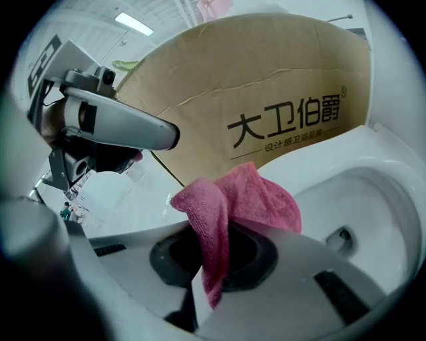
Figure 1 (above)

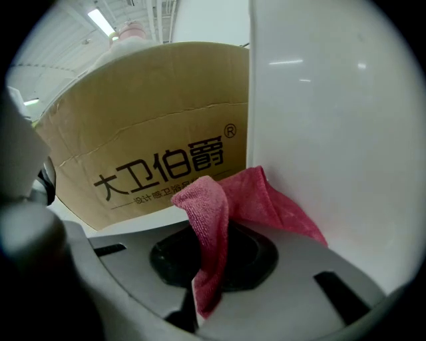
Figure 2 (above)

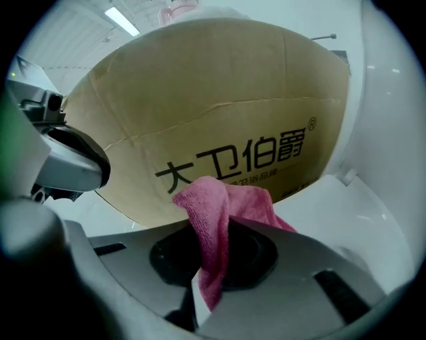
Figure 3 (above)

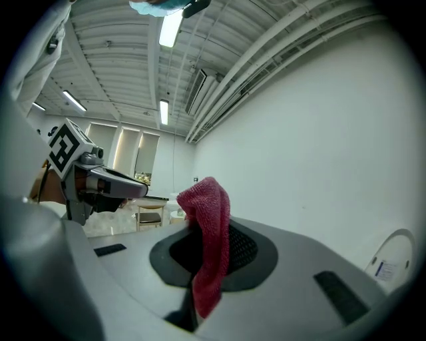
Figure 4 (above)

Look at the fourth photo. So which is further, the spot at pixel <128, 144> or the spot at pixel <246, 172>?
Depth comparison of the spot at pixel <128, 144> and the spot at pixel <246, 172>: the farther is the spot at pixel <128, 144>.

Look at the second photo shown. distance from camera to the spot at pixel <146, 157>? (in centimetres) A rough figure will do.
The distance between the camera and the spot at pixel <146, 157> comes out to 19 centimetres.

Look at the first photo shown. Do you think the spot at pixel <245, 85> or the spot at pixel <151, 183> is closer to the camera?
Looking at the spot at pixel <245, 85> and the spot at pixel <151, 183>, the camera sits closer to the spot at pixel <245, 85>.

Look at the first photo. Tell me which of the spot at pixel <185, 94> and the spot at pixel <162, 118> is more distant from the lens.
Measured from the camera, the farther of the spot at pixel <185, 94> and the spot at pixel <162, 118> is the spot at pixel <162, 118>.

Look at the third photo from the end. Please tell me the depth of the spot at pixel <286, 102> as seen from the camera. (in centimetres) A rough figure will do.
The camera is separated from the spot at pixel <286, 102> by 7 centimetres.

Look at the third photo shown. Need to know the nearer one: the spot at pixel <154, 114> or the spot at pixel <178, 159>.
Measured from the camera, the closer of the spot at pixel <154, 114> and the spot at pixel <178, 159> is the spot at pixel <154, 114>.

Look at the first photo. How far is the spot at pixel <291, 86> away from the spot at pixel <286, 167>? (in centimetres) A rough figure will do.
From the spot at pixel <291, 86> to the spot at pixel <286, 167> it is 18 centimetres.

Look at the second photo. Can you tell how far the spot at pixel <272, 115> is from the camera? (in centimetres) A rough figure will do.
The range from the camera to the spot at pixel <272, 115> is 9 centimetres.

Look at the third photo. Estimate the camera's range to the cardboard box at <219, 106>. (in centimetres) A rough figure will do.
The distance between the camera and the cardboard box at <219, 106> comes out to 13 centimetres.

